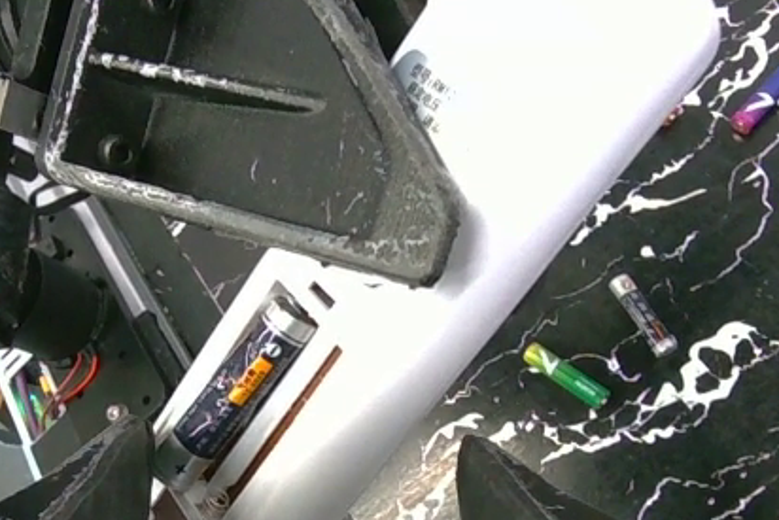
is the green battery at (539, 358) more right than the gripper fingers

Yes.

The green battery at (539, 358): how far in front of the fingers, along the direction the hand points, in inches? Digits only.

5.8

